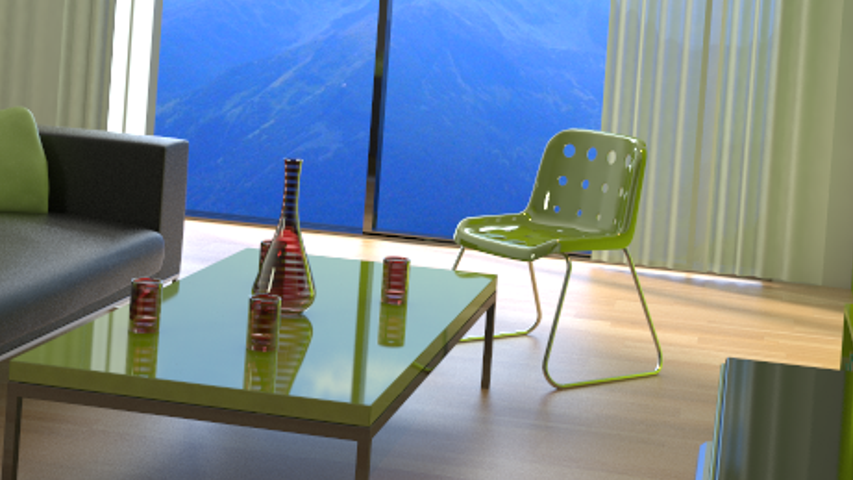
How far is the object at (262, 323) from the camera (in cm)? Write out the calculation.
Edge pixels: (265, 293), (263, 353)
Physical size ≈ 13.8 cm
Size in the image = √((265 - 263)² + (353 - 293)²) = 60 px
Focal length ≈ 1640 px
Distance from the camera = focal length · physical size / size in the image = 1640 · 13.8 / 60 = 377.2 cm
